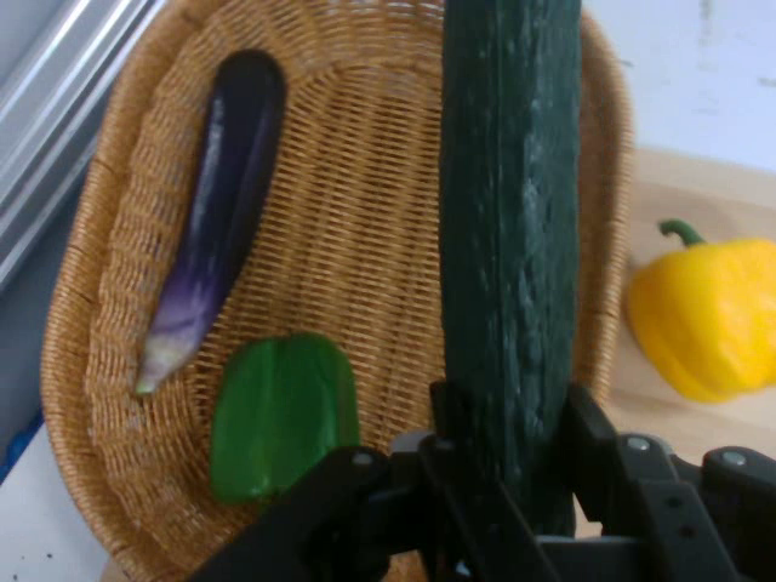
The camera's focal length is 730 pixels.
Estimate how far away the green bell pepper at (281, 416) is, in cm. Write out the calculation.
Actual span ≈ 7.1 cm
Opposite edges: (211, 423), (357, 410)
Span in pixels = √((357 - 211)² + (423 - 410)²) = 147 px
Depth = focal length × actual span / span in pixels = 730 × 7.1 / 147 = 35.3 cm
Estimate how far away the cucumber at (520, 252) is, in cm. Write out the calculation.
Actual span ≈ 3.0 cm
Opposite edges: (440, 251), (577, 253)
Span in pixels = √((577 - 440)² + (253 - 251)²) = 137 px
Depth = focal length × actual span / span in pixels = 730 × 3.0 / 137 = 16.0 cm
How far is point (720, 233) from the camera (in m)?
0.391
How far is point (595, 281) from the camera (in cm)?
34.4
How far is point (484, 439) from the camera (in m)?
0.154
